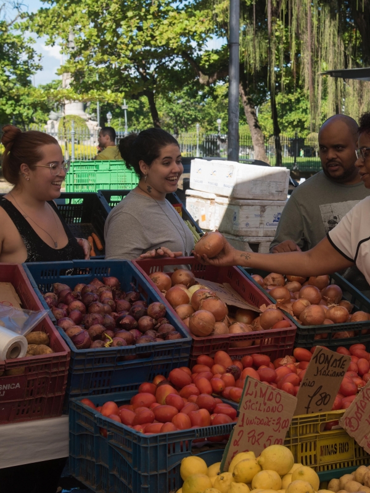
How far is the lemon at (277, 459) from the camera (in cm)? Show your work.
Edges: (257, 459), (293, 459)
Actual size ≈ 12.2 cm
Size in pixels = 293 − 257 = 36 px
Focal length ≈ 650 px
Distance = focal length × actual size ÷ size in pixels = 650 × 12.2 ÷ 36 = 220.3 cm
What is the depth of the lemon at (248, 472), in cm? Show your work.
Edges: (233, 470), (260, 470)
Actual size ≈ 8.9 cm
Size in pixels = 260 − 233 = 27 px
Distance = focal length × actual size ÷ size in pixels = 650 × 8.9 ÷ 27 = 214.3 cm
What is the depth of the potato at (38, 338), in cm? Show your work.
Edges: (24, 336), (49, 337)
Actual size ≈ 10.0 cm
Size in pixels = √((49 − 24)² + (337 − 336)²) = 25 px
Distance = focal length × actual size ÷ size in pixels = 650 × 10.0 ÷ 25 = 260.0 cm
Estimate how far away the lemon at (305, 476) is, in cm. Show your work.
Edges: (292, 471), (319, 481)
Actual size ≈ 9.8 cm
Size in pixels = √((319 − 292)² + (481 − 471)²) = 29 px
Distance = focal length × actual size ÷ size in pixels = 650 × 9.8 ÷ 29 = 219.7 cm
